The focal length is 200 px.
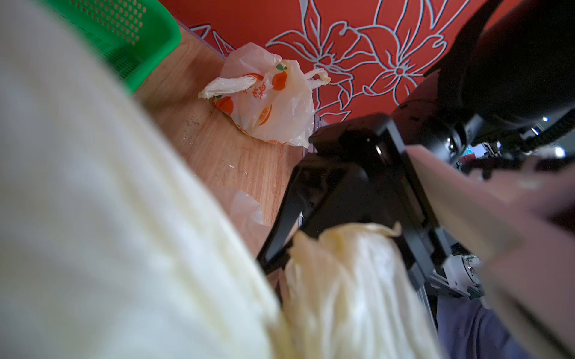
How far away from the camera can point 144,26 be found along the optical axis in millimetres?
349

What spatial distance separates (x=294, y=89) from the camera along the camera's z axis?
0.38 metres

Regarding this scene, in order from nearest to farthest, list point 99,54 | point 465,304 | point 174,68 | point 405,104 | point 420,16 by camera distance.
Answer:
point 405,104 → point 99,54 → point 174,68 → point 420,16 → point 465,304

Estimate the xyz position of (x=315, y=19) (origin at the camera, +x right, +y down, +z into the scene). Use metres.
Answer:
(0.065, -0.381, 0.534)

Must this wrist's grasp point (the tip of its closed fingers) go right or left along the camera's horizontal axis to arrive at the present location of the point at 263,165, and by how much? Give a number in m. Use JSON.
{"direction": "left", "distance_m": 0.063}

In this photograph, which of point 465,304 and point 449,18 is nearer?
point 449,18

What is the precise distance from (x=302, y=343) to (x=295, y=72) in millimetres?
394

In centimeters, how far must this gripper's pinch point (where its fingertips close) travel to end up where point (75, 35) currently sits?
48.7

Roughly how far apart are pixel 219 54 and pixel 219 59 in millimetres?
21

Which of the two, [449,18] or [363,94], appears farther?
[363,94]

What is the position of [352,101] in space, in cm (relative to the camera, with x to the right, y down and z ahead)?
(21.1, -23.3, 69.9)

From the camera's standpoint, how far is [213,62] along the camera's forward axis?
51.0cm

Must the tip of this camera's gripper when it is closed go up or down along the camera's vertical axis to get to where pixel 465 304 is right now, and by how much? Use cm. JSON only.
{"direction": "down", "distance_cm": 44.1}

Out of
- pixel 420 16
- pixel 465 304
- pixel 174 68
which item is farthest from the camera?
pixel 465 304

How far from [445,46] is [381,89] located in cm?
18.0

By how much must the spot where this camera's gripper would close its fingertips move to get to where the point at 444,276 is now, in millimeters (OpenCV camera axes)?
(617, 340, 714)

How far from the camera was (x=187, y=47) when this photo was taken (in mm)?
472

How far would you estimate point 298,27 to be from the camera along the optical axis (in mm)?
549

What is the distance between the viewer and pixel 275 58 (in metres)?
0.40

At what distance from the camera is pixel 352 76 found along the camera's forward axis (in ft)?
2.09

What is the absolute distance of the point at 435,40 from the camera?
1.794ft

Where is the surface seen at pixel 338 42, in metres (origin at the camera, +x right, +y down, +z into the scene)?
(0.134, -0.347, 0.567)

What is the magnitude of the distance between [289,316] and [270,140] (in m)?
0.40

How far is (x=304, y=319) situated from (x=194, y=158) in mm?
355

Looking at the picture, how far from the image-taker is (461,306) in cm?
80.9

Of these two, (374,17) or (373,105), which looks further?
(373,105)

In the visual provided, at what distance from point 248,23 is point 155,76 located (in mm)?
304
